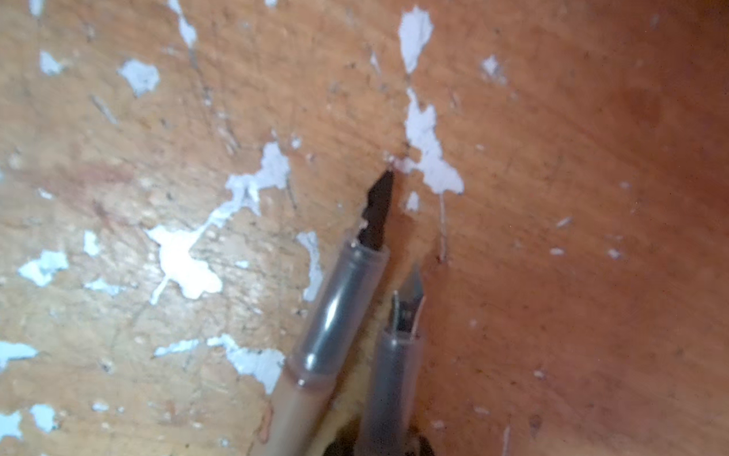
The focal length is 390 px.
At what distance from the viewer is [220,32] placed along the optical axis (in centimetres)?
7.3

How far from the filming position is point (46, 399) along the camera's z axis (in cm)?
9.3

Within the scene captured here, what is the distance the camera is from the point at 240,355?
90 mm

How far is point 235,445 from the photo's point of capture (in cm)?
9.6

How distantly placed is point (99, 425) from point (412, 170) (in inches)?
3.68

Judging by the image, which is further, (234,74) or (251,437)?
(251,437)

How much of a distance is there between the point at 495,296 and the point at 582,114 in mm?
39

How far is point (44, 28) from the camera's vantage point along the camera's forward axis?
0.073m

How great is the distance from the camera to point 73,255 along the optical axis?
0.276 feet

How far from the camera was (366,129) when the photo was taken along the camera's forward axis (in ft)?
0.253

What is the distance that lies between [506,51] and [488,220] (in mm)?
31

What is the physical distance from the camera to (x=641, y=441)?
0.095 meters

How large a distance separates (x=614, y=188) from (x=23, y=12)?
0.384 feet

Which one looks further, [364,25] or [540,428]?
[540,428]

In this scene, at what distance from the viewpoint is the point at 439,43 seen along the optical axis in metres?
0.073

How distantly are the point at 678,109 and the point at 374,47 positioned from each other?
0.061 metres

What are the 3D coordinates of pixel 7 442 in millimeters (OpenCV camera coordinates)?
(-86, 49, 96)

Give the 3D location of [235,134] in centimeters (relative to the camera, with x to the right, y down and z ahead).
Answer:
(-2.5, -1.7, 7.8)

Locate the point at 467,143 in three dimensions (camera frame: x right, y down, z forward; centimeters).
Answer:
(2.1, -1.6, 7.7)

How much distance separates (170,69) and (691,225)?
0.363 ft

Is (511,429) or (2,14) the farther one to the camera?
(511,429)
